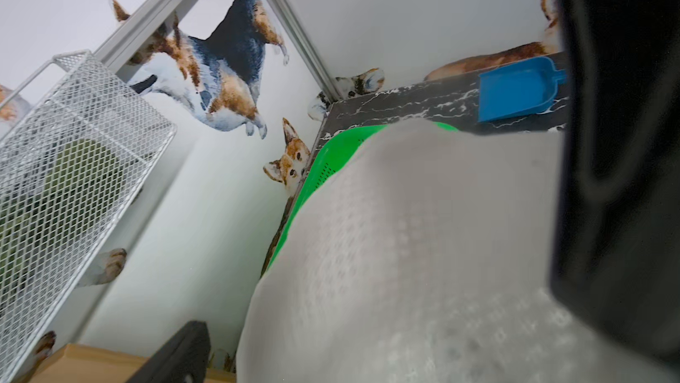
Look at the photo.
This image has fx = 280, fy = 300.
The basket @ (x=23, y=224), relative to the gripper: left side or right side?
Left
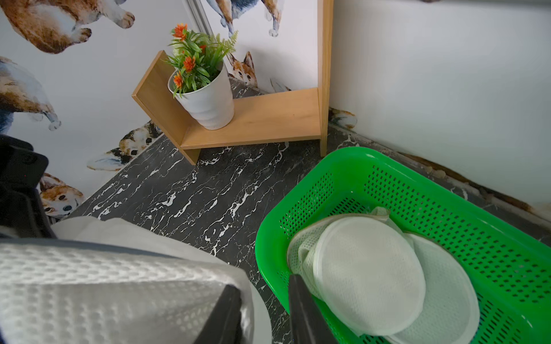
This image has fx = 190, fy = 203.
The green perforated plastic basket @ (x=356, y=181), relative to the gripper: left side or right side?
Right
